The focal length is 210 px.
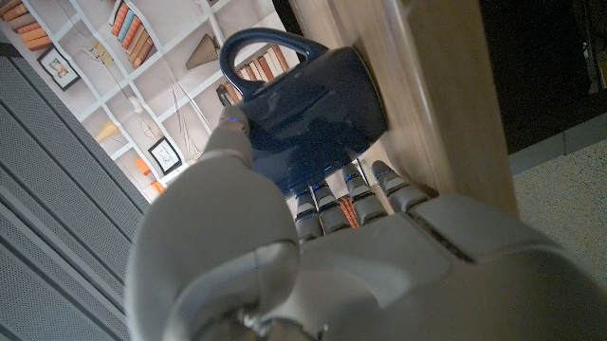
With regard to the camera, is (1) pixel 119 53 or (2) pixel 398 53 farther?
(1) pixel 119 53

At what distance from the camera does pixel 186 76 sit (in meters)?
0.718

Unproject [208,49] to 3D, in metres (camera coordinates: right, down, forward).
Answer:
(-0.296, -0.380, 0.684)

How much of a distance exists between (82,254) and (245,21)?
1.493 meters

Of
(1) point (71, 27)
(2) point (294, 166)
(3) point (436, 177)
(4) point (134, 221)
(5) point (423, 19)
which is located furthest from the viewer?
(4) point (134, 221)

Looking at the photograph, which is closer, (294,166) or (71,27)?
(294,166)

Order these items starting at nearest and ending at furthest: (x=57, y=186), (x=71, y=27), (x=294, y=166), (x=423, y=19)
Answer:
(x=423, y=19), (x=294, y=166), (x=71, y=27), (x=57, y=186)

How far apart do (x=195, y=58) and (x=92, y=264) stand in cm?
132.4

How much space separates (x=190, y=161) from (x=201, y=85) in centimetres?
26.6

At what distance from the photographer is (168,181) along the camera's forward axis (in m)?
0.863

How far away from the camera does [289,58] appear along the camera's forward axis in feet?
2.196

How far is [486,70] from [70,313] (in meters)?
1.725

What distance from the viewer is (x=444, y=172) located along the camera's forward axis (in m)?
0.090

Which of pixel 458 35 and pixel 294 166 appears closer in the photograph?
pixel 458 35

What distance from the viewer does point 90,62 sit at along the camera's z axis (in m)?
0.727

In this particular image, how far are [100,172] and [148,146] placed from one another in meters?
1.099

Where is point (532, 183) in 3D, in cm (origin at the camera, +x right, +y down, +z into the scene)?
(108.7, 2.7, 98.6)

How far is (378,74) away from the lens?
0.110 m

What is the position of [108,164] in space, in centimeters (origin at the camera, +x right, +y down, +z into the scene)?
(-143.5, -8.8, 158.7)

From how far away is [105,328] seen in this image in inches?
46.18

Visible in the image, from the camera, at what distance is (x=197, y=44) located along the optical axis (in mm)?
687

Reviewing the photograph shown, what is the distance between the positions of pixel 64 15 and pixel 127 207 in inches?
49.62

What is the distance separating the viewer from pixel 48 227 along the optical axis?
1142mm
